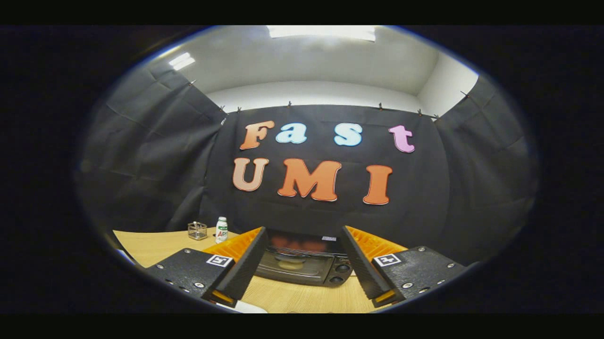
Operator: Pixel column 410, row 146 vs the small white bottle located at column 221, row 230, which is nearer the lens?
Robot: small white bottle located at column 221, row 230
Operator: Which is the far one, pixel column 428, row 189 or pixel column 246, row 88?
Robot: pixel column 246, row 88
Operator: Figure out whether pixel column 397, row 149 or pixel column 337, row 64 is nearer the camera.
Robot: pixel column 397, row 149
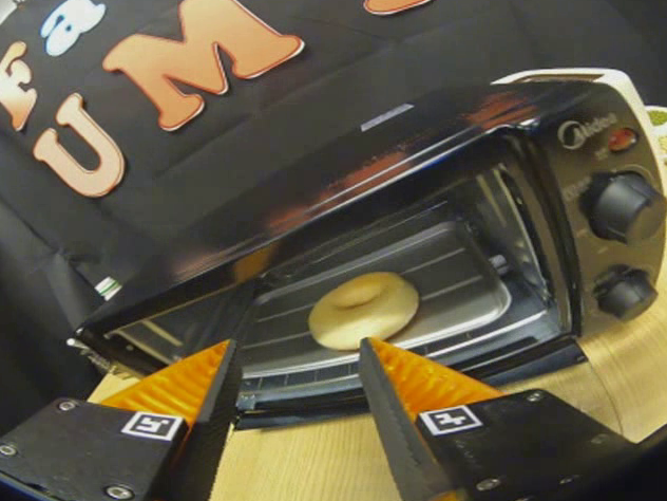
Operator: Pixel column 146, row 174 vs pixel column 121, row 62, which is nearer the lens?
Robot: pixel column 121, row 62
Operator: Which is the far one, pixel column 332, row 226 or pixel column 351, row 17?
Robot: pixel column 351, row 17
